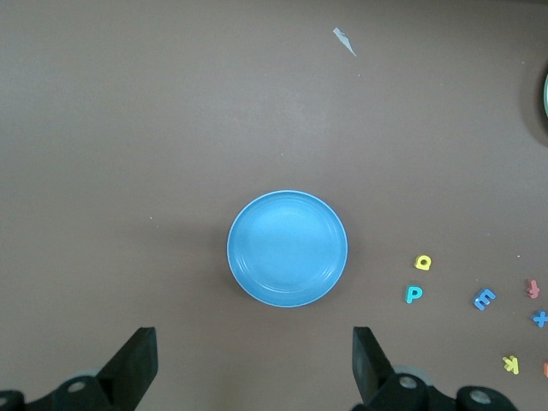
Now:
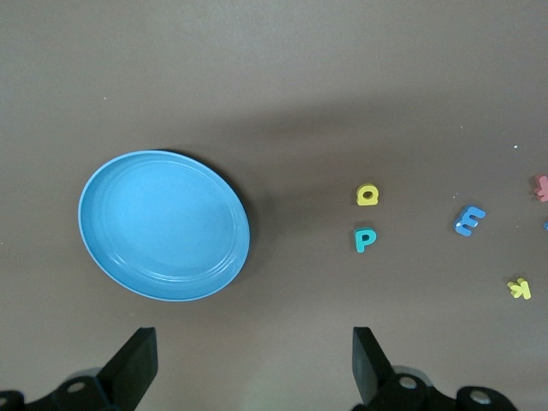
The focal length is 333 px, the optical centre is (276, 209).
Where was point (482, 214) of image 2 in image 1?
[493, 296]
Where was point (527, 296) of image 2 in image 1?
[516, 372]
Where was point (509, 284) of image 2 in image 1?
[504, 358]
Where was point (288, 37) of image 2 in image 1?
[402, 154]
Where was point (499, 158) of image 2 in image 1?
[508, 261]
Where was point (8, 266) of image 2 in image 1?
[149, 245]
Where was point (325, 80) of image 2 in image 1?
[416, 184]
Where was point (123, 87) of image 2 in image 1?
[296, 151]
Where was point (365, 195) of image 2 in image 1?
[421, 262]
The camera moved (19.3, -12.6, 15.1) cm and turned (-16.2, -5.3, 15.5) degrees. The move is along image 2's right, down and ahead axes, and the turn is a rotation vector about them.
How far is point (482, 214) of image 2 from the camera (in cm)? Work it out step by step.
Match in image 1: (493, 296)
Lens distortion: small
With the camera's turn undone = (493, 296) rotated by (16.2, 5.3, -15.5) degrees = (541, 135)
Disparity in y = 135 - 214 = -79 px
Pixels from centre = 135 - 209 = -74 px
Depth = (focal length × move down - pixels from centre × move ahead) / disparity = (333 × (-12.6) - (-74) × 15.1) / (-79) = (-4195.8 - (-1117.4)) / (-79) = -3078.4 / (-79) = 39.0 cm
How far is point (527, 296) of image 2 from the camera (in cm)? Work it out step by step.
Match in image 1: (516, 372)
Lens distortion: small
With the camera's turn undone = (516, 372) rotated by (16.2, 5.3, -15.5) degrees = (571, 204)
Disparity in y = 204 - 296 = -92 px
Pixels from centre = 204 - 209 = -5 px
Depth = (focal length × move down - pixels from centre × move ahead) / disparity = (333 × (-12.6) - (-5) × 15.1) / (-92) = (-4195.8 - (-75.5)) / (-92) = -4120.3 / (-92) = 44.8 cm
